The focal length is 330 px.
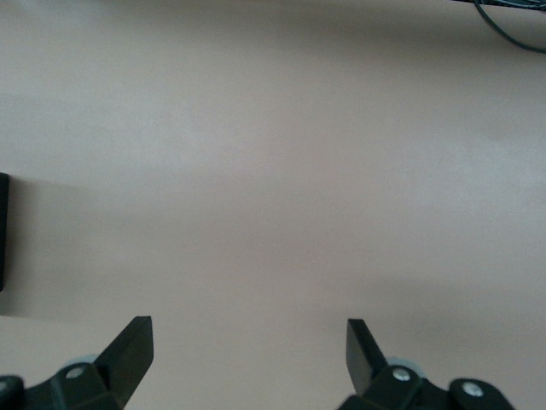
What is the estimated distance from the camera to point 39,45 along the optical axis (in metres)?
0.587

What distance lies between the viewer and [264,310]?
23.31 inches

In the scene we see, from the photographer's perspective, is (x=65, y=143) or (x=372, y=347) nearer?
(x=372, y=347)

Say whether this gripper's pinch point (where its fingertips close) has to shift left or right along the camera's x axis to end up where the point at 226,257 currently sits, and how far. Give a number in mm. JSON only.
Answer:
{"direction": "left", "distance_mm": 76}

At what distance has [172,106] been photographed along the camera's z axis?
1.912 ft

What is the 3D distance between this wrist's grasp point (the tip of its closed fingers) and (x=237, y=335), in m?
0.469

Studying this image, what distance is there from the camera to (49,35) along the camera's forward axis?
1.921ft

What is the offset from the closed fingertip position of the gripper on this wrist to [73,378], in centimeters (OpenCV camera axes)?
(-5.2, -0.6, -6.2)

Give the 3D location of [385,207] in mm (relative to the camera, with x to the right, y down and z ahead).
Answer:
(193, 3, 578)

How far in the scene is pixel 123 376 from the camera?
0.121 m

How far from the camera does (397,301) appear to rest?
58.3 centimetres

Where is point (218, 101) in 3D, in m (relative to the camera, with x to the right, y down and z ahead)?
(-0.099, -0.185, 0.580)

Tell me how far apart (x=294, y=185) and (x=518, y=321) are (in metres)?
0.462

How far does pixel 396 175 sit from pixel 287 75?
0.846 feet

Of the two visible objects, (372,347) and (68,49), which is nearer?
(372,347)

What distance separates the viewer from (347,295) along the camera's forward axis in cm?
58.6

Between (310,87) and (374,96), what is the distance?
0.112 metres

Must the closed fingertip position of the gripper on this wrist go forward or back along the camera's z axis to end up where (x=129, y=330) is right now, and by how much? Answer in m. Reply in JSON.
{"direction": "back", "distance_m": 0.030}

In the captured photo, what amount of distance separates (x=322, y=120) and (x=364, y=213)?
177mm

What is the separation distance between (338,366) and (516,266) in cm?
35.9

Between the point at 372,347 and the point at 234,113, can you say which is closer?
the point at 372,347

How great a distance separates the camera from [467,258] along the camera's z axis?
1.890 ft

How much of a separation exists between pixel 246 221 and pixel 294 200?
92 mm

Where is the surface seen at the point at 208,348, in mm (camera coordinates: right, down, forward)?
(-121, 259, 599)

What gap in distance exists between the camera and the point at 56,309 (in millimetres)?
605
